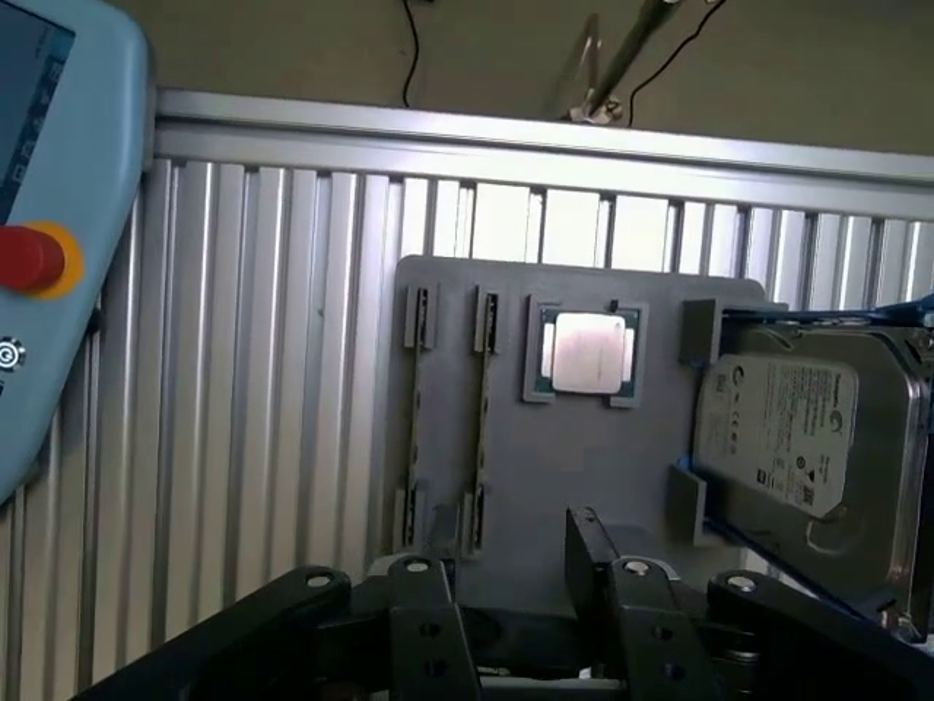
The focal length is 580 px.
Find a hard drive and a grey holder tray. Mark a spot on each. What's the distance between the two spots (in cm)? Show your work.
Hard drive: at (794, 438), depth ≈ 23.3 cm
Grey holder tray: at (584, 468), depth ≈ 32.4 cm
Offset in the image plane ≈ 7.4 cm
Depth offset = 32.4 - 23.3 = 9.1 cm
Distance = sqrt(offset in the image plane^2 + depth offset^2) = sqrt(7.4^2 + 9.1^2) = 11.7 cm
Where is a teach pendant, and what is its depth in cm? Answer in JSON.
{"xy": [60, 218], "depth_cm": 27.0}
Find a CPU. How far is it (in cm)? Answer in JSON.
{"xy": [587, 354], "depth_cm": 30.7}
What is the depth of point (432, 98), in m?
1.114
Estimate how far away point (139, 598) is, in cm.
32.6
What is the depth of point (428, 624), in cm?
8.5
